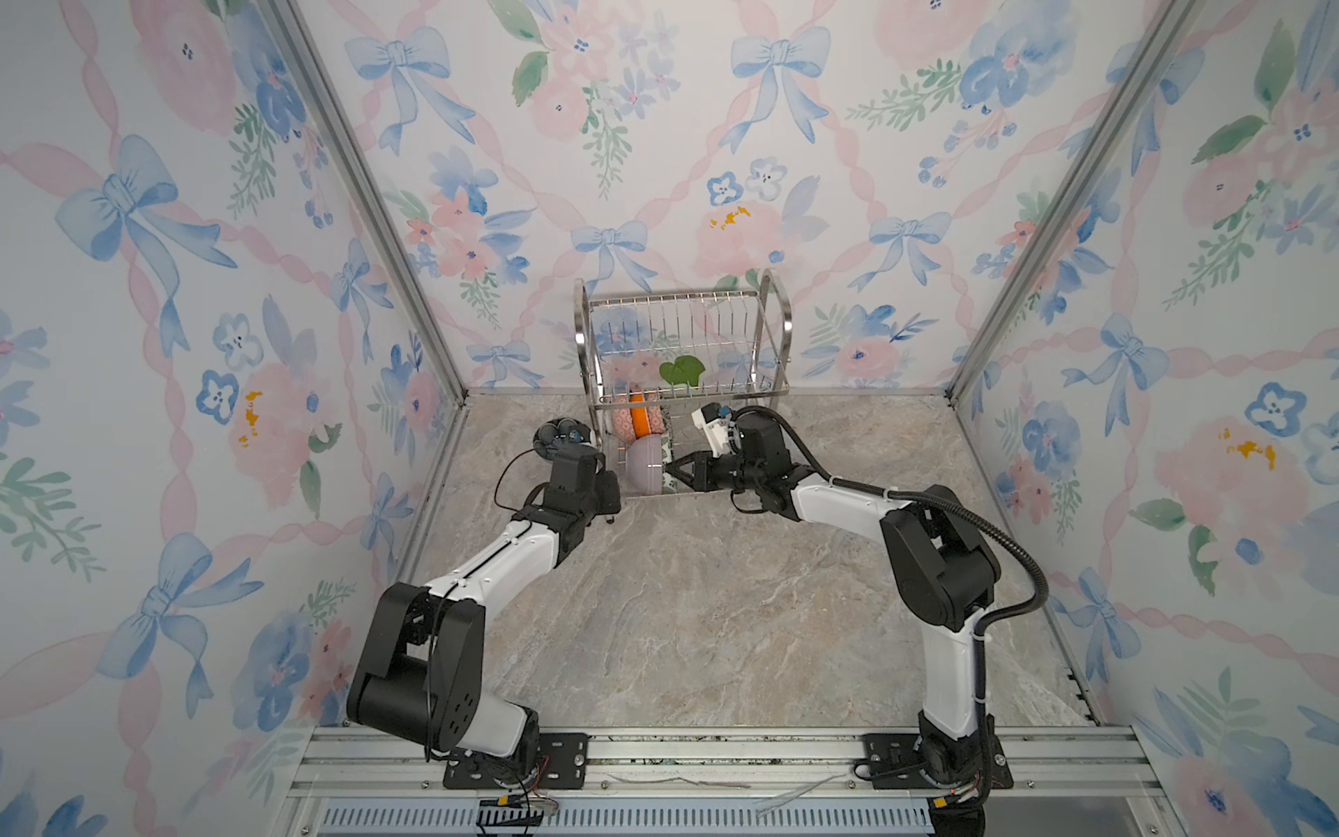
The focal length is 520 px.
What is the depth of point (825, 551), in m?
0.976
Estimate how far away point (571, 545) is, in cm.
66.8
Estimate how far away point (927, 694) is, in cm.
66.2
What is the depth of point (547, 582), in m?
0.934
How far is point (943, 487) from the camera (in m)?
0.583
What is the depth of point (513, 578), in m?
0.550
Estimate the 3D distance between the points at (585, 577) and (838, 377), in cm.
75.1
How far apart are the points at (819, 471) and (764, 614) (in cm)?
32.3
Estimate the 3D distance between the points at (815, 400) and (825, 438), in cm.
11.5
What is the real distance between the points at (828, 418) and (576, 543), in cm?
72.4
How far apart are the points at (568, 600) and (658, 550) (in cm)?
18.4
